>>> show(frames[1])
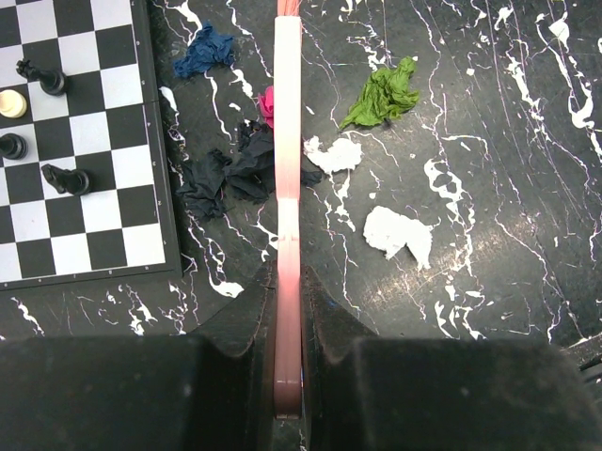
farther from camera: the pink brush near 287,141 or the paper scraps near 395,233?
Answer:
The paper scraps, it's more distant.
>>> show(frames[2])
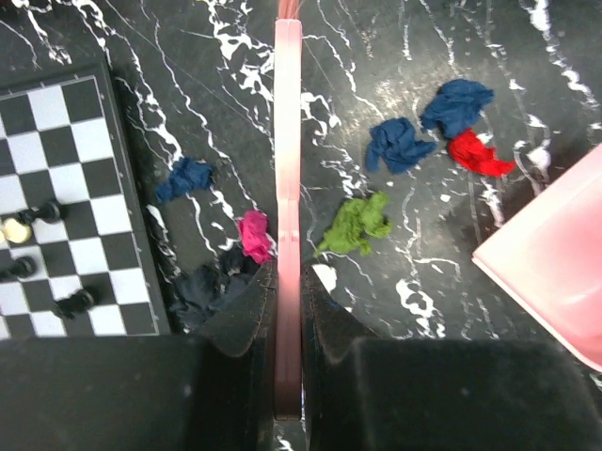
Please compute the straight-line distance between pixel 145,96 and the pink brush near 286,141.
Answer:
Around 26.6 cm, point to point.
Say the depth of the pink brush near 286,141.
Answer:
I'd estimate 13.3 cm.
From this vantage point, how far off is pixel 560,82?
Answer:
I'd estimate 28.8 cm.
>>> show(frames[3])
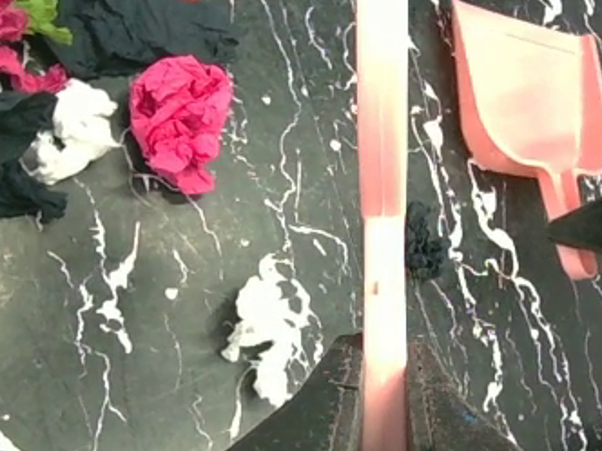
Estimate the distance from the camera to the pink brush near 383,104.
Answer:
I'd say 13.7 cm.
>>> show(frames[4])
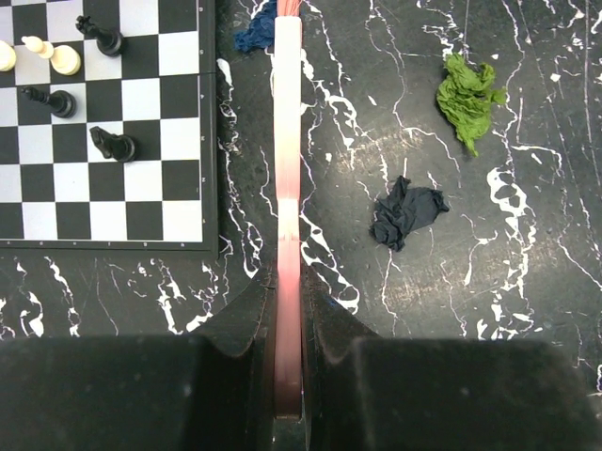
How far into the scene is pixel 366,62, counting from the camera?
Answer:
About 31.0 cm.
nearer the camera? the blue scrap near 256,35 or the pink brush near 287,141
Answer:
Closer: the pink brush
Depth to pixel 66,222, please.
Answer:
It's about 33.7 cm away.
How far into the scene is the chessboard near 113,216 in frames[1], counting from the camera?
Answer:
Roughly 33.2 cm from the viewpoint.
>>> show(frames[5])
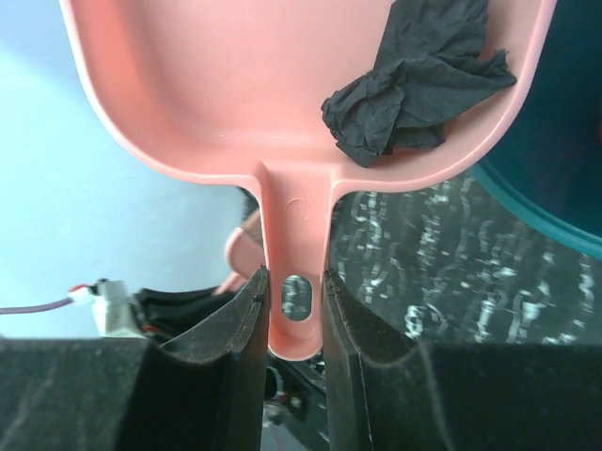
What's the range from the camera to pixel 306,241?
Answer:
It's 14.5 cm away.
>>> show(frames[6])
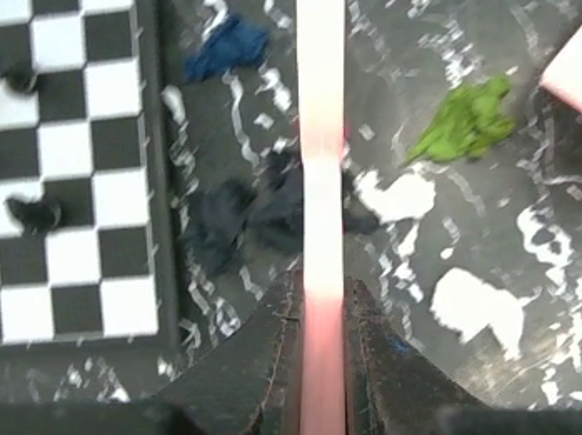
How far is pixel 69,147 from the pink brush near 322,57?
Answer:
34.6 cm or so.
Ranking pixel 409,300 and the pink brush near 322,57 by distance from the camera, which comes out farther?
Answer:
I think pixel 409,300.
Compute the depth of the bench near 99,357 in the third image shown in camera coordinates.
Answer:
About 34.3 cm.
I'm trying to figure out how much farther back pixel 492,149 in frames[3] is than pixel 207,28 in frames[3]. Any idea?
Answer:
It's 8.0 cm farther away.
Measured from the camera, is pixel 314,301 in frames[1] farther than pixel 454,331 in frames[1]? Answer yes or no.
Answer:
No
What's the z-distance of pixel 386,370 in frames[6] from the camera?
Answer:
It's roughly 8.9 cm from the lens.
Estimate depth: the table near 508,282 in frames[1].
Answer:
I'd estimate 32.3 cm.
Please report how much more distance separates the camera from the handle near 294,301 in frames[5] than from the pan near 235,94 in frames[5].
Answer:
About 61.4 cm.
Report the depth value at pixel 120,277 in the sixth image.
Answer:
Roughly 43.6 cm.
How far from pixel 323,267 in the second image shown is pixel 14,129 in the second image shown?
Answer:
Straight line: 32.3 cm.
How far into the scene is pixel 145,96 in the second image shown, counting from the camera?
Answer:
Depth: 34.2 cm.
